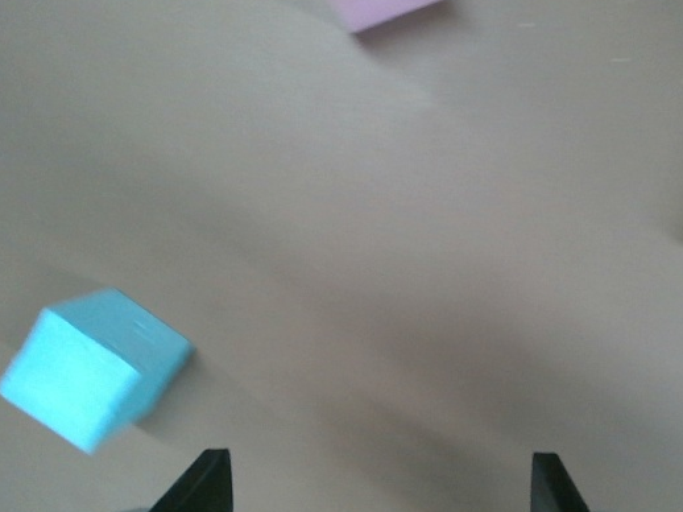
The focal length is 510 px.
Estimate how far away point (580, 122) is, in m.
0.30
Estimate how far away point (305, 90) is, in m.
0.31
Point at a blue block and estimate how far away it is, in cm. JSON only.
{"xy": [98, 358], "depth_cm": 27.5}
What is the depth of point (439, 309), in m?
0.32
